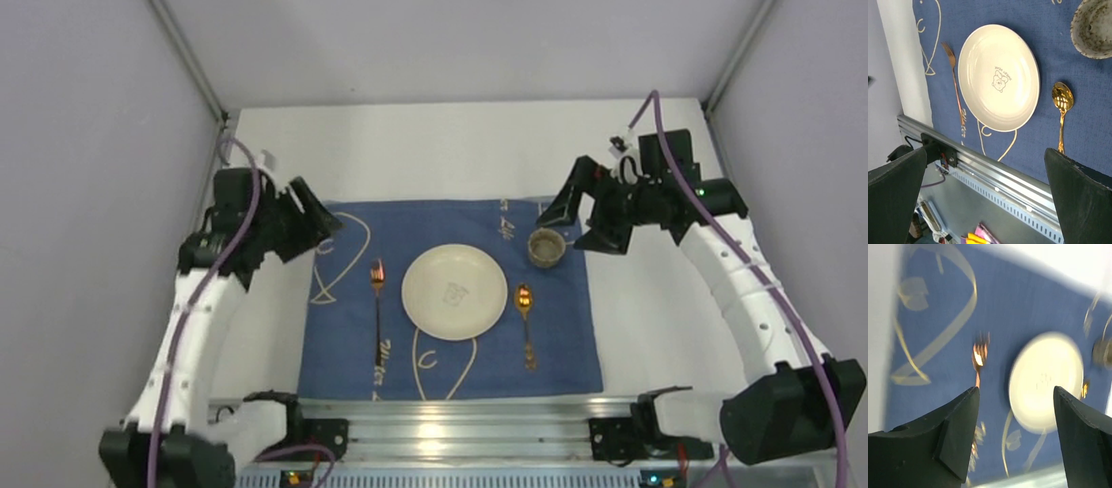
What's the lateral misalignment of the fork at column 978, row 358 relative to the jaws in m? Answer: 0.063 m left
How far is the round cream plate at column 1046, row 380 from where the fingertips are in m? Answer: About 0.287 m
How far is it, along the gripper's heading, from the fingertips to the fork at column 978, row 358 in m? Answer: About 0.148 m
